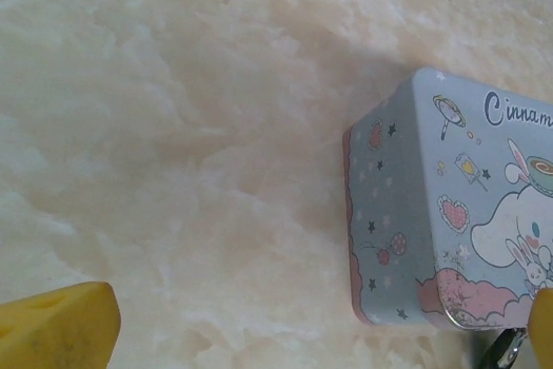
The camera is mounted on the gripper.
Q1. If the goal is to close the gap to the padlock, should the gripper travel up or down in the image?
A1. down

Q2. The blue cartoon tin at pixel (x=496, y=206) doesn't move. Which direction in the frame, up or down, does the padlock have to travel to reach it?
A2. up

Q3. Is the padlock right of the claw? (Y/N)
A3. Y.

Q4. Does the blue cartoon tin at pixel (x=496, y=206) need to be pushed right or left to be horizontally centred in the photo?
A4. left

